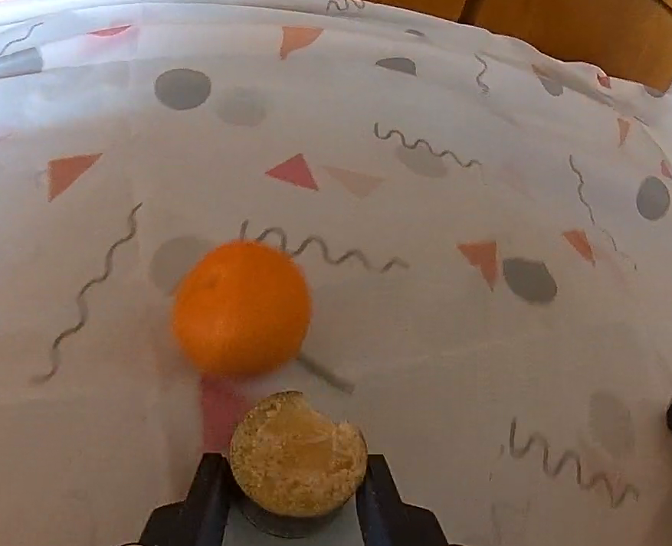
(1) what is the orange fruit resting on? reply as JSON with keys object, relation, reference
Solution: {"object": "orange fruit", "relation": "on", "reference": "patterned cloth"}
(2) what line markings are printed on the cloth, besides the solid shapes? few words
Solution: thin grey squiggly lines
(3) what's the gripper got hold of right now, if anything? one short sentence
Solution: It has a round object with a rough, tan, cork-like top between its fingers.
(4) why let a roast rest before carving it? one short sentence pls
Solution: Resting helps the meat hold on to its juices when it's cut.
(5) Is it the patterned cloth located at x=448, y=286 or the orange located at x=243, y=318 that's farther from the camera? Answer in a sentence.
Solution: The patterned cloth sits farther back.
